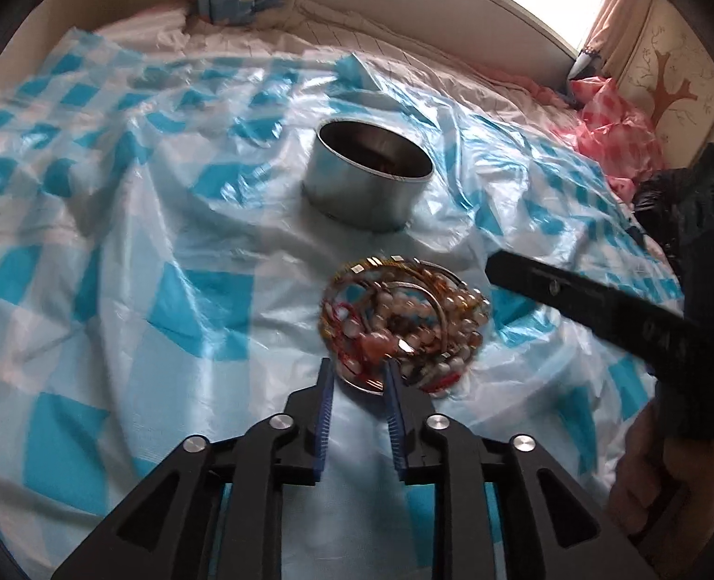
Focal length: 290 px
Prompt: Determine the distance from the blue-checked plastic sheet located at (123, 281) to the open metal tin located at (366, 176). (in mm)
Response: I'd say 154 millimetres.

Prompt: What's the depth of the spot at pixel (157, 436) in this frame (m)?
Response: 0.075 metres from the camera.

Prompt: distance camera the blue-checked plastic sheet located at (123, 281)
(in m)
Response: It's about 0.108 metres away.

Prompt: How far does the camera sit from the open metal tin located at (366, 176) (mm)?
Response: Roughly 174 millimetres.

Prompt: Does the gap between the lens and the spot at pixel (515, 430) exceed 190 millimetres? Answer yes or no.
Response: No

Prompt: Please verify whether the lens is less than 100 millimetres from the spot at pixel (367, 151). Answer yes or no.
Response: No

